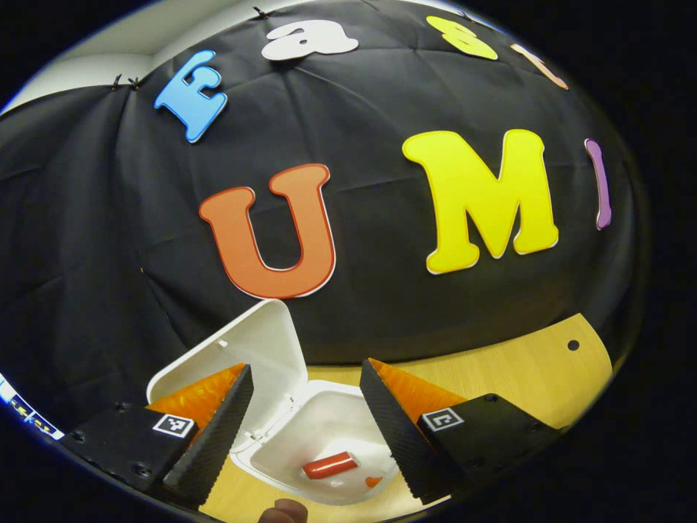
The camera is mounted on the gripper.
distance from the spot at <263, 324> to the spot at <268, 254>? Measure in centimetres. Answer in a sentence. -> A string stretched from the spot at <263, 324> to the spot at <268, 254> would measure 28.7 centimetres.
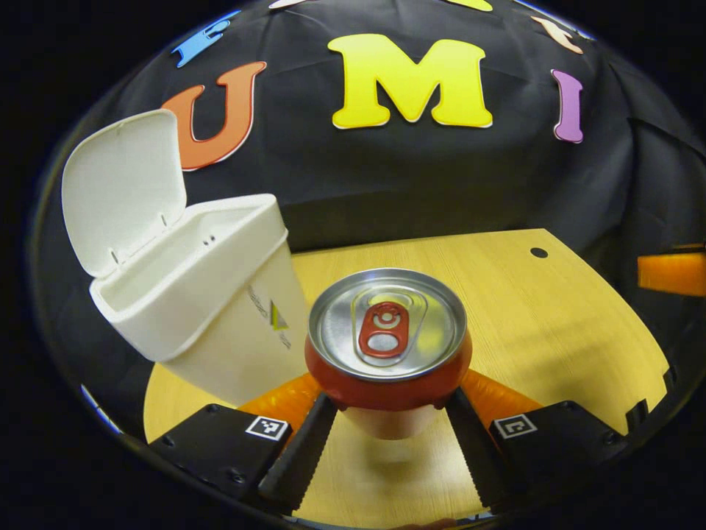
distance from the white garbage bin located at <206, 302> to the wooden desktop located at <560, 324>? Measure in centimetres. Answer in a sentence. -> A string stretched from the white garbage bin located at <206, 302> to the wooden desktop located at <560, 324> would measure 53.0 centimetres.
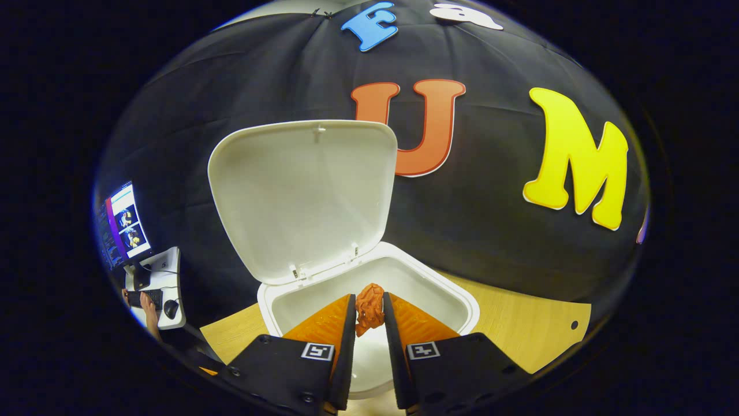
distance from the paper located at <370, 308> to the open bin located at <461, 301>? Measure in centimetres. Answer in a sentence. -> A string stretched from the paper located at <370, 308> to the open bin located at <461, 301> would measure 12.1 centimetres.
